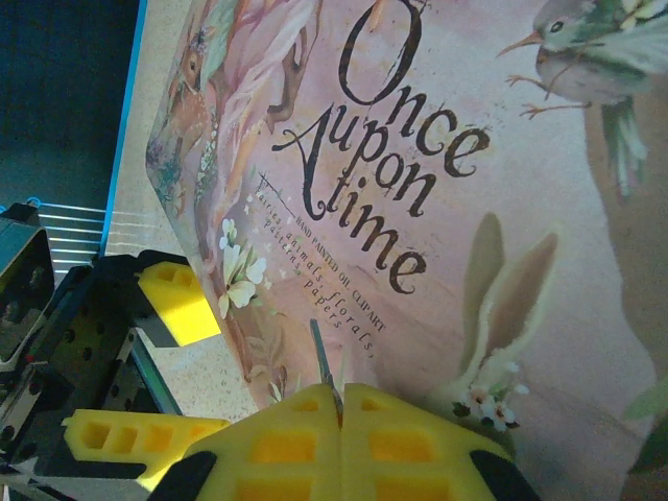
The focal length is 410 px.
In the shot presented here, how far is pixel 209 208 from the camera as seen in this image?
0.547 ft

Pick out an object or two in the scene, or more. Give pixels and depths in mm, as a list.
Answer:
- tin lid [438, 210]: 86 mm
- thin dark key [320, 358]: 111 mm

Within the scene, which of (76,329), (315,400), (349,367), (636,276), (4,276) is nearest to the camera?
(636,276)

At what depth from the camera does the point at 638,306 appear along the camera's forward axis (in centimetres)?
5.9

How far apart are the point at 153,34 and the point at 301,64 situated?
0.486 m

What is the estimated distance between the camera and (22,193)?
594 mm

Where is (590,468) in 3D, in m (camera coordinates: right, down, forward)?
(0.039, 0.033, 0.063)

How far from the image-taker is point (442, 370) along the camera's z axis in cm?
8.3

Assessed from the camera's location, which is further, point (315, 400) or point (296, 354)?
point (296, 354)

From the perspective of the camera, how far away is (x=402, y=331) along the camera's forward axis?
9.1 cm

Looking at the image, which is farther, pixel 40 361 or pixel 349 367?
pixel 40 361

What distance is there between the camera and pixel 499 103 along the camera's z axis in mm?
77

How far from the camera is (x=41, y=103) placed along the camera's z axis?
571 millimetres

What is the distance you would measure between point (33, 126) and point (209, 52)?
559 mm

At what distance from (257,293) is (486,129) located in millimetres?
88

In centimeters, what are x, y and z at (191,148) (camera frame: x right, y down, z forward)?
(-6.5, -4.7, 18.2)

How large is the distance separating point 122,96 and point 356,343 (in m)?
0.681

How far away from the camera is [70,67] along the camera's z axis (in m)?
0.576
